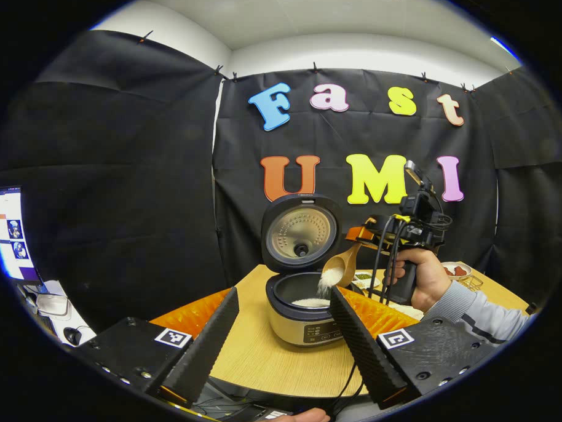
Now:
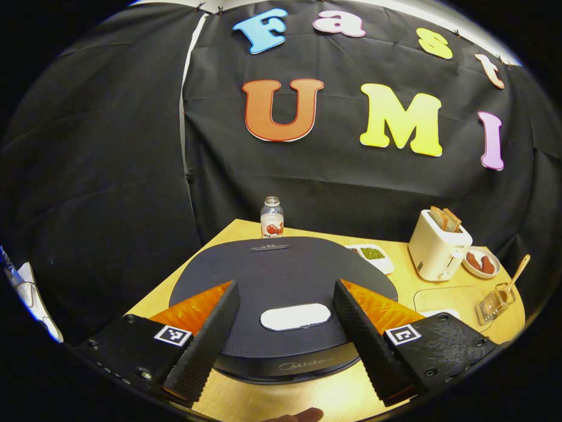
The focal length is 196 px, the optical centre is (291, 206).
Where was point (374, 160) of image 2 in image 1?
[359, 213]
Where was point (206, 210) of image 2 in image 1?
[232, 259]
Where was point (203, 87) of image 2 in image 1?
[229, 159]
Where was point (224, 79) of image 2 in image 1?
[245, 152]
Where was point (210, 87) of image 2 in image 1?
[234, 161]
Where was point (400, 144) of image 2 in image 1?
[376, 199]
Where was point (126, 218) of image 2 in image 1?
[168, 258]
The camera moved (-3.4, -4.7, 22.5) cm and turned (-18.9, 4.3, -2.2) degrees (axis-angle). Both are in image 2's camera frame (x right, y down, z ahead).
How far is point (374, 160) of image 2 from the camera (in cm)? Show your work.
Match in image 1: (359, 213)
Lens distortion: too large to triangulate
Estimated depth ≈ 62.8 cm
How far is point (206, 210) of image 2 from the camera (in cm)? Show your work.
Match in image 1: (232, 259)
Lens distortion: too large to triangulate
Estimated depth ≈ 83.0 cm
